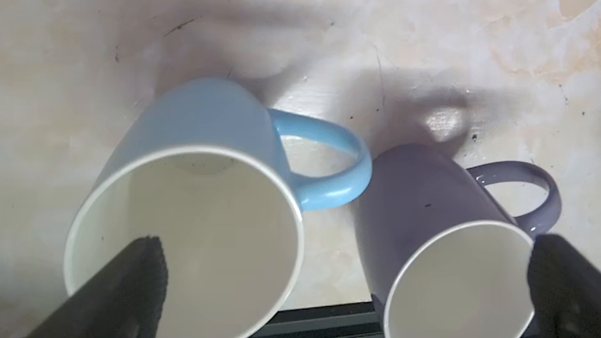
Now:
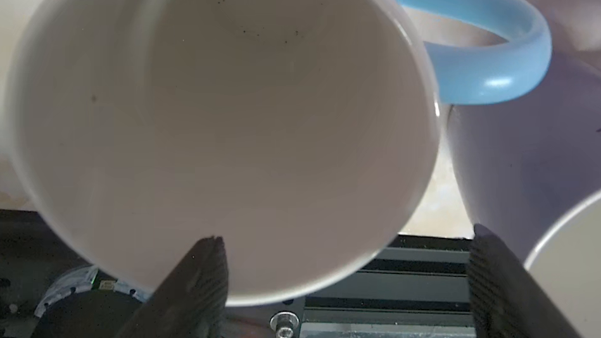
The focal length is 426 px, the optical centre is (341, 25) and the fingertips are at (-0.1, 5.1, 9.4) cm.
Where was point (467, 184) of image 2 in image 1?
[364, 258]
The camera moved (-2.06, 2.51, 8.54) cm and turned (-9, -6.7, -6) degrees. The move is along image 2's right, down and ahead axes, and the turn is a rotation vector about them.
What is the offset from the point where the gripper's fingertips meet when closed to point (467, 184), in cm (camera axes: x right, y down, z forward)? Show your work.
In image 1: (364, 258)
Lens distortion: small
With the camera's turn undone = (364, 258) rotated by (9, 6.7, 6) degrees = (391, 183)
Disparity in x = 391 - 467 = -76 px
Pixels from centre = 391 - 341 = 50 px
Depth = (focal length * move right - pixels from centre * move ahead) / disparity = (426 * (-2.06) - 50 * 8.54) / (-76) = (-877.56 - 427) / (-76) = -1304.56 / (-76) = 17.2 cm
Right of the camera: about 5.1 cm
Down from the camera: about 6.0 cm
From the fingertips = (right, down, depth) - fingertips = (5.1, 6.0, 17.2) - (-0.1, 5.1, 9.4) = (5.2, 0.9, 7.8) cm
Between the fingers? no
